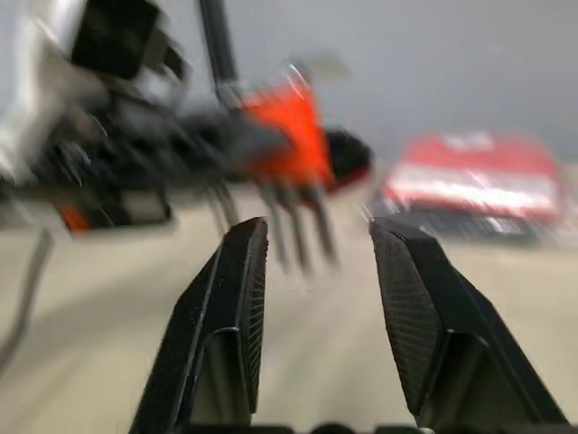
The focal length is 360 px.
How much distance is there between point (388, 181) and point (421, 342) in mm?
362

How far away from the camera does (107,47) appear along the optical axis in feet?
0.520

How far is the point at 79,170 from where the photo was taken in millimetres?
147

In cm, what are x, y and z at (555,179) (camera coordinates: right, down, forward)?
(29.0, -3.9, 37.6)

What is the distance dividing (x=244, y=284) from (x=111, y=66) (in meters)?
0.145

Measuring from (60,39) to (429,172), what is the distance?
14.35 inches

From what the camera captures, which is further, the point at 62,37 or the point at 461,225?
the point at 461,225

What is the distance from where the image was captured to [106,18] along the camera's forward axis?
150 mm

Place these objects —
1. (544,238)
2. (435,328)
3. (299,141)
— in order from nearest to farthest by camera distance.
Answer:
(435,328), (299,141), (544,238)

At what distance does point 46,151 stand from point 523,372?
0.569 feet

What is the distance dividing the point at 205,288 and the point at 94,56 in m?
0.141

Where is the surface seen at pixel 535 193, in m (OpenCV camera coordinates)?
(0.255, -0.023, 0.359)

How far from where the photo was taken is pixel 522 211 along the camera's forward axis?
13.81 inches

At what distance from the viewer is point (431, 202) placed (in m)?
0.387

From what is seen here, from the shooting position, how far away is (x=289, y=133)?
130 millimetres

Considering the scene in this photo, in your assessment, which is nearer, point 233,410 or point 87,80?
point 233,410

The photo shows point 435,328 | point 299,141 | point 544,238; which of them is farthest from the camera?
point 544,238

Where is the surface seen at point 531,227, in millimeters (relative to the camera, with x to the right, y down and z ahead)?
(242, 11, 346)

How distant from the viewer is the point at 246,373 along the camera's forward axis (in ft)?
0.216

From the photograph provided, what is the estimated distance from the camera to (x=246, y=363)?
65mm

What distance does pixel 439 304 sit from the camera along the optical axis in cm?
6.3

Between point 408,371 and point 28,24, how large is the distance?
18.0 centimetres
